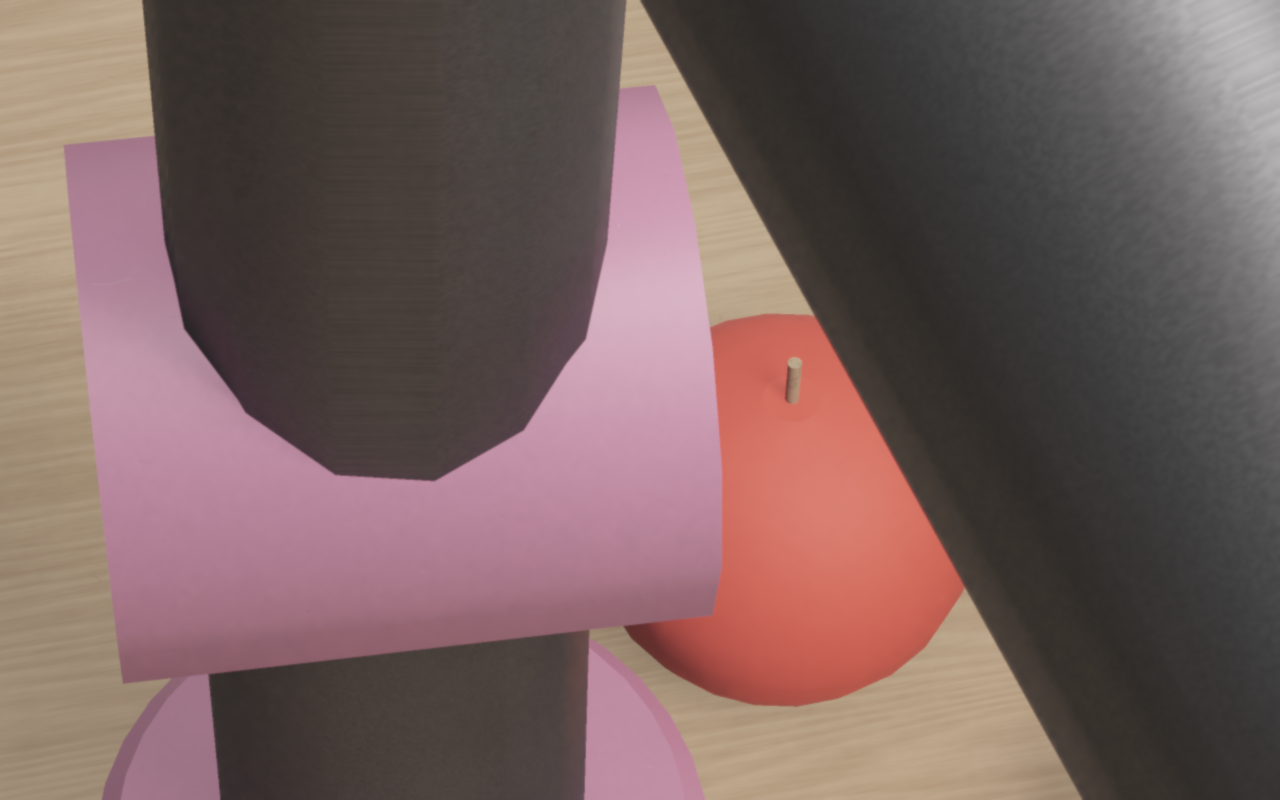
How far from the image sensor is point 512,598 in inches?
24.22

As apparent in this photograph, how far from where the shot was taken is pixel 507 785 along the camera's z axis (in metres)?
0.68

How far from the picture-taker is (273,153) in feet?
1.74

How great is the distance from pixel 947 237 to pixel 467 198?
206mm

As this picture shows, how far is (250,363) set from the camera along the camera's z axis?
0.58m

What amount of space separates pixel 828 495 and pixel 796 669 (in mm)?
33

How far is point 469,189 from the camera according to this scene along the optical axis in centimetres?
53.7

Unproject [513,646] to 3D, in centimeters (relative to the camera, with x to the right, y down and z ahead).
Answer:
(-1.9, 3.7, 64.8)

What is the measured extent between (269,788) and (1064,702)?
13.81 inches

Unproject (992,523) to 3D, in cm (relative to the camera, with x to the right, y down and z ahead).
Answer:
(2.8, 1.0, 34.4)

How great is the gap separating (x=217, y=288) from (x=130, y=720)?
231 millimetres

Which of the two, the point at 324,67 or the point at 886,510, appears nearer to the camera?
the point at 324,67

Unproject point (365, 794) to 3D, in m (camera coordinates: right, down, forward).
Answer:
(-0.043, 0.062, 0.670)

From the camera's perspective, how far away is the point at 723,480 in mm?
747

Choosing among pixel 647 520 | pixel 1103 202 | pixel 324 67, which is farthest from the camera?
pixel 647 520

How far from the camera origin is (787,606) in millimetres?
747

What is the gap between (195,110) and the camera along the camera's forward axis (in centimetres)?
53.7

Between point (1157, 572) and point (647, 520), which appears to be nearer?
point (1157, 572)

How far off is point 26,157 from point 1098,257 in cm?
56.3

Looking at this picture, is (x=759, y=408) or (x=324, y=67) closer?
(x=324, y=67)

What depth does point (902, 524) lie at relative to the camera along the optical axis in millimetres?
750

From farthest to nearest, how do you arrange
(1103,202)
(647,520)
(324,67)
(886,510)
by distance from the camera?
(886,510) → (647,520) → (324,67) → (1103,202)

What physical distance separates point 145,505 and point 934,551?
20.2 cm
